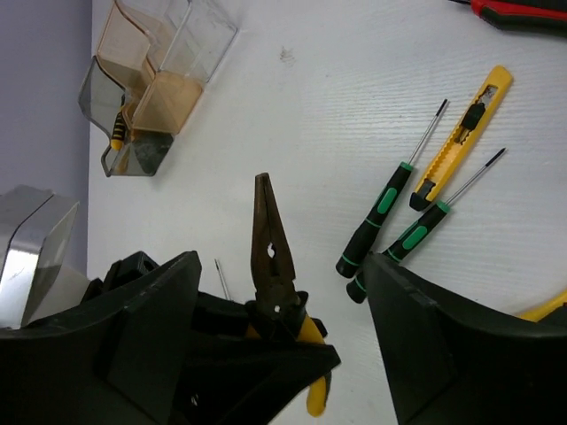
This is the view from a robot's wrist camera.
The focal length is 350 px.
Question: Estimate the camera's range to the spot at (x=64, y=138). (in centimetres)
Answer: Somewhere near 64.7 cm.

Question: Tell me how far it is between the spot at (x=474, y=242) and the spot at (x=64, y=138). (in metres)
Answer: Best guess: 0.696 m.

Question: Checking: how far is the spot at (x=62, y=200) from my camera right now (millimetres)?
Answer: Its depth is about 145 mm.

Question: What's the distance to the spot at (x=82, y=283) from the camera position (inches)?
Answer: Maybe 6.6 in.

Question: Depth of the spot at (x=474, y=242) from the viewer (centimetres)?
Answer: 22.4 cm or so.

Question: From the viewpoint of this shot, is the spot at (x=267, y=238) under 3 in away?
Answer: no

